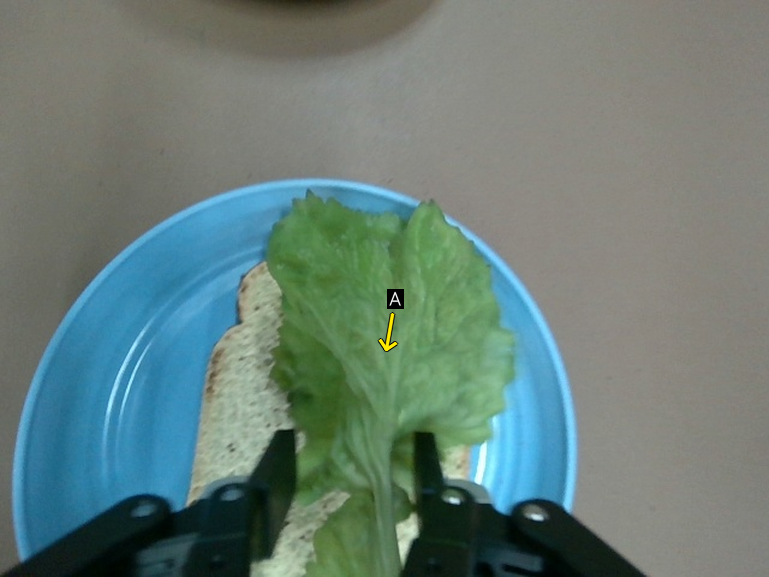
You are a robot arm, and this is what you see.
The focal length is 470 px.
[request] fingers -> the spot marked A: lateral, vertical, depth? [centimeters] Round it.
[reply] 1 cm to the right / 4 cm up / 2 cm back
